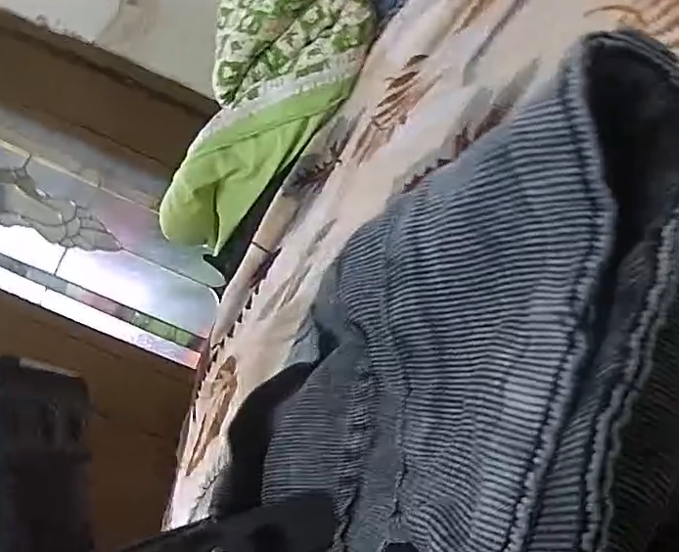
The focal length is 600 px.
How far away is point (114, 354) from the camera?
1.165 meters

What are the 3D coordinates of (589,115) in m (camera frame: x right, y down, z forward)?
(0.038, -0.027, 0.089)

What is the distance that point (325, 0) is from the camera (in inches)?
28.01

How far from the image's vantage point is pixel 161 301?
1.249m

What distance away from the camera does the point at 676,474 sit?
81 mm

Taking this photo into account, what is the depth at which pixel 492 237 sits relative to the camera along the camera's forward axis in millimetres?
107

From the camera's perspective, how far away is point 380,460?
0.146 m

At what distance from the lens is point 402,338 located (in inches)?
5.50

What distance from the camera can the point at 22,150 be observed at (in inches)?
47.81

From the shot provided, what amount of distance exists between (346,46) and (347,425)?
0.624 m

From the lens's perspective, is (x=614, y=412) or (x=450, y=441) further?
(x=450, y=441)

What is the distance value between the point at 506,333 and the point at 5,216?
1325 mm

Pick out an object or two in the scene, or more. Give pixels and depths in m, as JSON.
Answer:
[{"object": "pants", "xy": [510, 345], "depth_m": 0.098}]

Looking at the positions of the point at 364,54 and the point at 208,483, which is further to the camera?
the point at 364,54

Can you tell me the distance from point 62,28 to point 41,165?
0.367 metres

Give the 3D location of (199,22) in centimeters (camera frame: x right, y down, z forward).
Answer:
(-35.6, -59.7, 130.0)

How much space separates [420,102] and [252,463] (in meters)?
0.361
